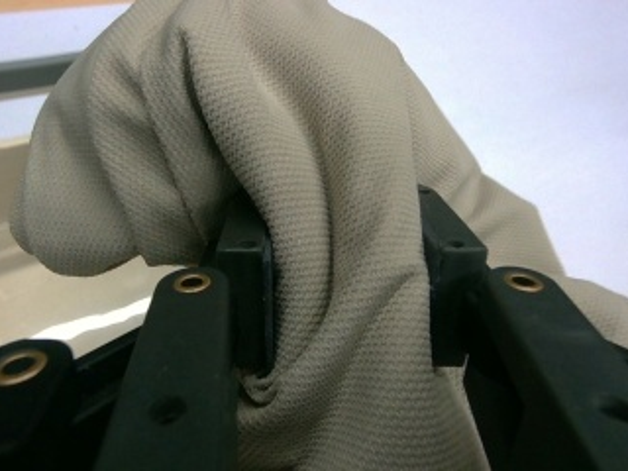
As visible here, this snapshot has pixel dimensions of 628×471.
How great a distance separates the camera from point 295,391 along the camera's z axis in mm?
82

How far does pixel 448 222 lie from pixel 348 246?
22 millimetres

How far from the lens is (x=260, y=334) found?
8.4 cm

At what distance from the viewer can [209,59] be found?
0.086 metres

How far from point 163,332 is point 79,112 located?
0.204 feet

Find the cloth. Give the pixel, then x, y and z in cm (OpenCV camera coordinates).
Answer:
(320, 148), at (0.1, -1.9, 9.3)

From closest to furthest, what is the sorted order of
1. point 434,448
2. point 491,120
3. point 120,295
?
point 434,448 < point 120,295 < point 491,120

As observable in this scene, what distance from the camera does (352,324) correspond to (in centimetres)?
8.2

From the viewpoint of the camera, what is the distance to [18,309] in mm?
206

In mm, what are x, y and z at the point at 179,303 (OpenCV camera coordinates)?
(-23, 11, 71)

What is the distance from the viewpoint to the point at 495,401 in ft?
0.233

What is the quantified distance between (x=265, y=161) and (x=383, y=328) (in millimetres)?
41

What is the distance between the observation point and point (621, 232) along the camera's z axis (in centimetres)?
31.8

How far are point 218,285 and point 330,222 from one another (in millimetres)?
28

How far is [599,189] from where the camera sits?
33.9cm

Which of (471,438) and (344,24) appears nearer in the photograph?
(471,438)

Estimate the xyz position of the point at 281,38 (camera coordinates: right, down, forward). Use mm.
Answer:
(-7, -44, 94)
